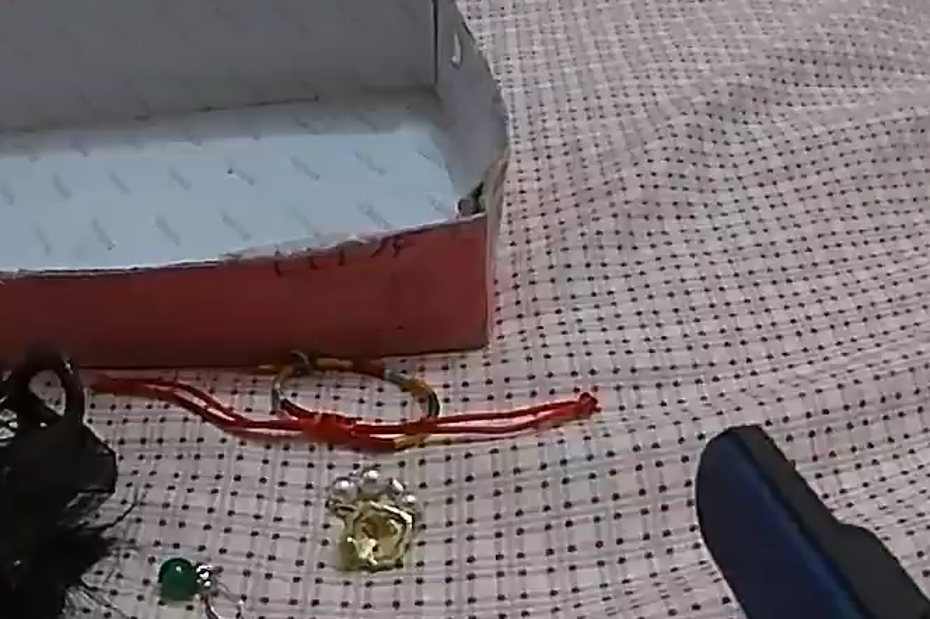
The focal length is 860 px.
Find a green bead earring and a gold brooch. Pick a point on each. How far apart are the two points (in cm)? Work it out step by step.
Green bead earring: pixel (184, 579), depth ~ 19.9 cm
Gold brooch: pixel (374, 530), depth ~ 21.1 cm
Gap across the image ~ 4.9 cm
Depth gap = 21.1 - 19.9 = 1.2 cm
Distance = sqrt(gap across the image**2 + depth gap**2) = sqrt(4.9**2 + 1.2**2) = 5.0 cm
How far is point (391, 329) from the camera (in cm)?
26.1
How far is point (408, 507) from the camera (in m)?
0.21
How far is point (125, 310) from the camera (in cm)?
25.2
